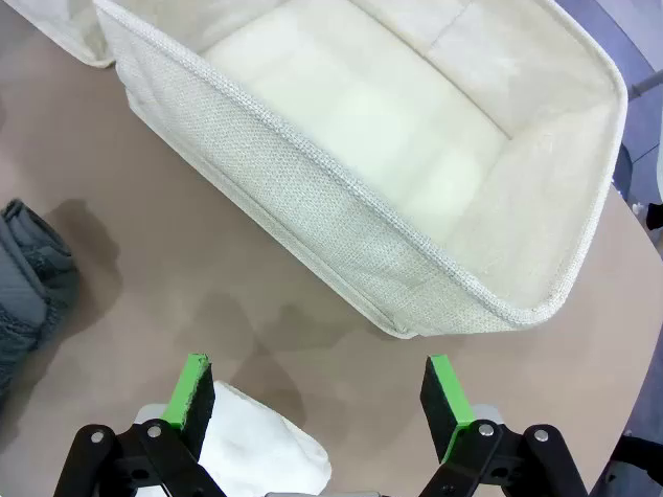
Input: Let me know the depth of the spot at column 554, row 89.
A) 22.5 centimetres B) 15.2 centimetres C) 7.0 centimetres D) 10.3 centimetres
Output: A)
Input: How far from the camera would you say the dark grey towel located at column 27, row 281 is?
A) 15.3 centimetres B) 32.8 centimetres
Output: A)
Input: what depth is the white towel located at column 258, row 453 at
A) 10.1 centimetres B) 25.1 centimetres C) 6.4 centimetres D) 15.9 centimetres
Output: D)
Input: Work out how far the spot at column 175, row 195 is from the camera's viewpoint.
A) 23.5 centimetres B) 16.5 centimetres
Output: A)
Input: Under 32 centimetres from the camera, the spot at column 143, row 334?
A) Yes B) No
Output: A)
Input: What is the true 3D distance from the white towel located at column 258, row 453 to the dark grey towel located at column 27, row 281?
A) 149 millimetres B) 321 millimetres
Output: A)
